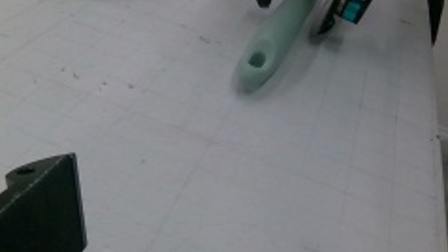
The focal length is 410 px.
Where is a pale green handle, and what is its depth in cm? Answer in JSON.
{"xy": [273, 38], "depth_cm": 25.4}
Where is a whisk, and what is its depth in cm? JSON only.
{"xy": [255, 68], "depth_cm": 23.6}
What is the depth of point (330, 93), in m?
0.26
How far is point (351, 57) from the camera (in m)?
0.30
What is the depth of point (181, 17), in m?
0.29
